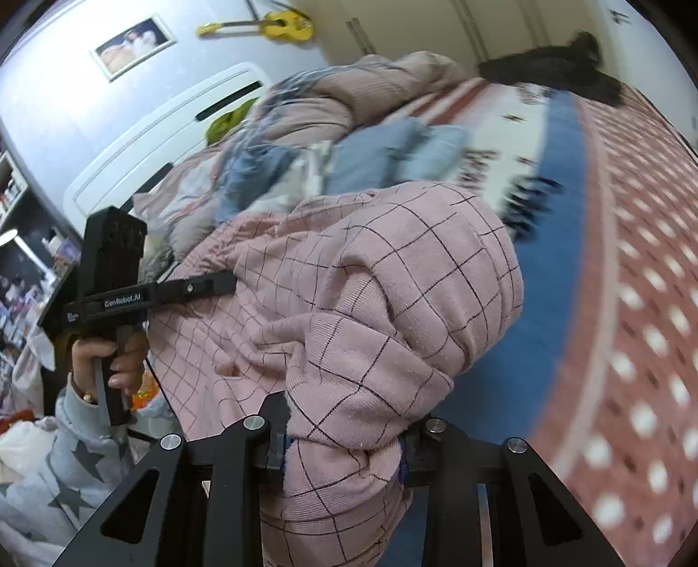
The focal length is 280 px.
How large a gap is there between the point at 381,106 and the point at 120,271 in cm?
89.5

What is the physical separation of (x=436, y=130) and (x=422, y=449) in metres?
0.471

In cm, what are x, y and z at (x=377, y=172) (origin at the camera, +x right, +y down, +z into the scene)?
(4.0, -15.3, 36.2)

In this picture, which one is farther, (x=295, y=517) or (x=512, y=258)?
(x=512, y=258)

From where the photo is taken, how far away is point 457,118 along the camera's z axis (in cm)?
53.0

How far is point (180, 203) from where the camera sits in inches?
33.90

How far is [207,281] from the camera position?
0.202 metres

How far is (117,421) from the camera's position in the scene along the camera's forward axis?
175 millimetres

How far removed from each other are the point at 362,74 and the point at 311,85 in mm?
172

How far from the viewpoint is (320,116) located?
751 mm

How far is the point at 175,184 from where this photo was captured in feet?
2.950

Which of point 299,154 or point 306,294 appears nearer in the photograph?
point 306,294

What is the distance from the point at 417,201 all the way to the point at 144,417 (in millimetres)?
949

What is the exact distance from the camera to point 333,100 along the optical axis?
0.764 meters

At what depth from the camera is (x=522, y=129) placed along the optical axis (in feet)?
1.258

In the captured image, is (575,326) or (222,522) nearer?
(222,522)

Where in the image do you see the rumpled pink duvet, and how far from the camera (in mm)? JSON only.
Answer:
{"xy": [370, 91], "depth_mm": 744}

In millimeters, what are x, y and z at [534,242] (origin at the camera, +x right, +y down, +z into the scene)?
(174, -41, 216)
